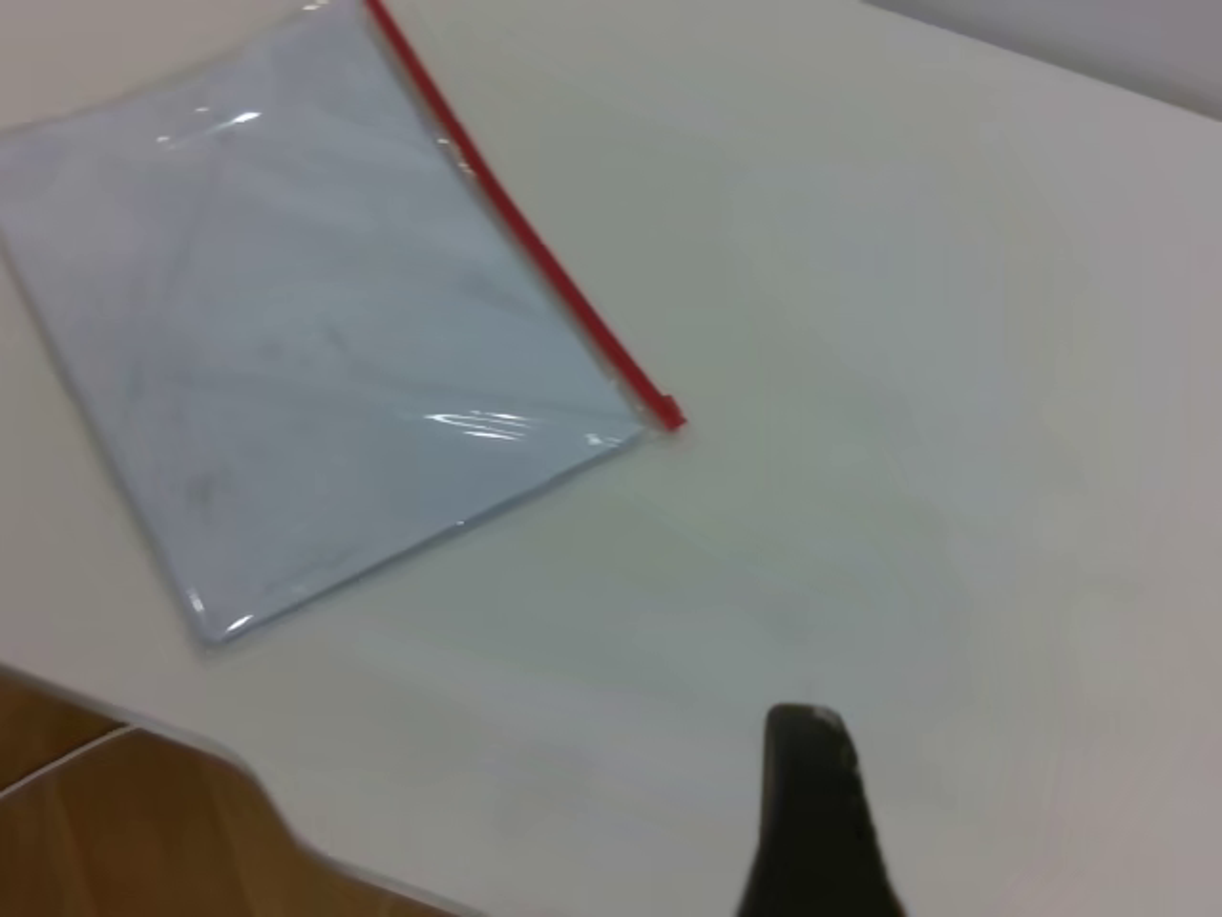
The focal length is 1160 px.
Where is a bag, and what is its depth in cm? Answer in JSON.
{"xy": [308, 308], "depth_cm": 55.9}
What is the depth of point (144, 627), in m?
0.471
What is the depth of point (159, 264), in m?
0.562
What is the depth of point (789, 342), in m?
0.586
